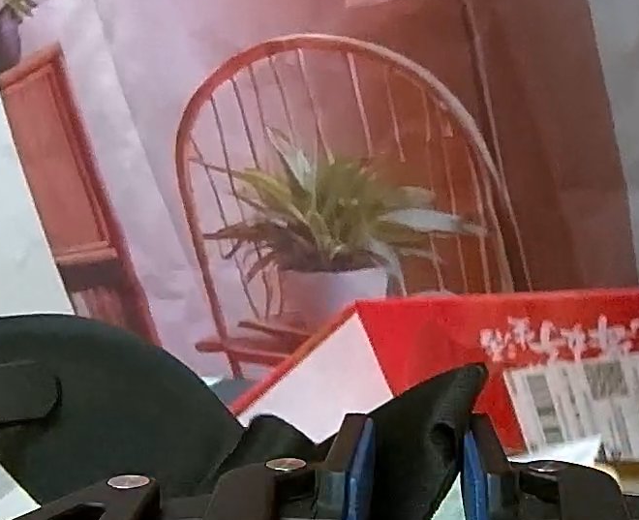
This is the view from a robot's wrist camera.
Q: What distance separates point (525, 475) from the camera (centimetres)?
A: 10
Q: If I drew a straight line from point (525, 475) to point (146, 490), how long would it be (centimetres)?
A: 5
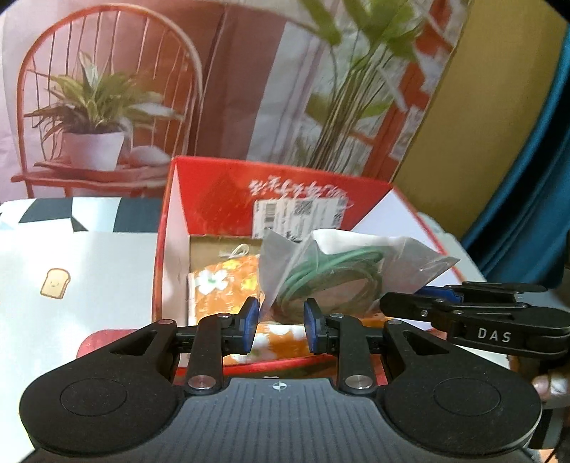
Q: What distance separates point (200, 63) from the camera (centimetres)?
A: 37
Q: If I drew a straight line from point (463, 162) to point (174, 25), how long would it be (centimetres)?
A: 72
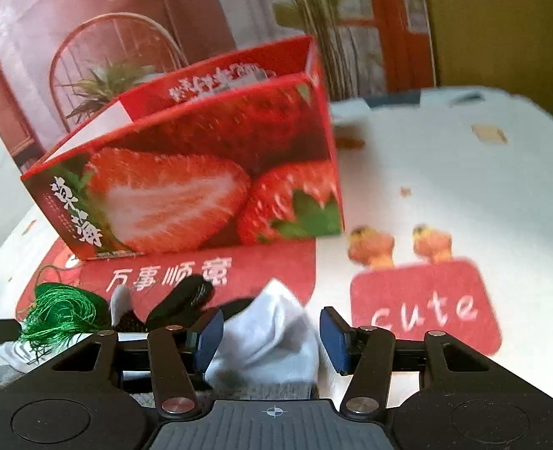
Q: What distance separates point (393, 241) from the camera (centimetres)?
A: 23
Q: If I drew a straight line from point (140, 176) to point (308, 266), how long would it be (centimetres)?
A: 15
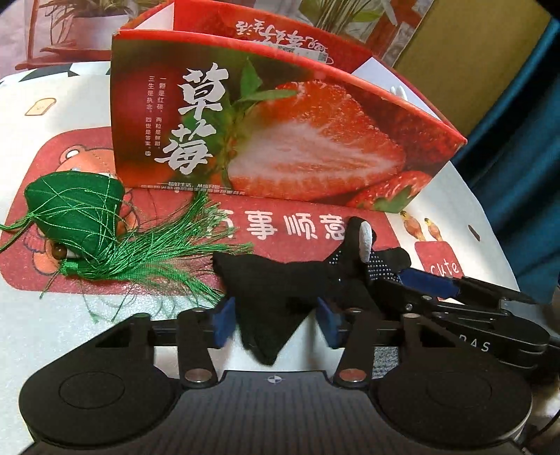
Q: What distance separates point (194, 204) from the camera (centimetres)?
A: 20
Q: If I drew a straight line from point (408, 347) to point (194, 204), how long would it be (centimetres)?
A: 18
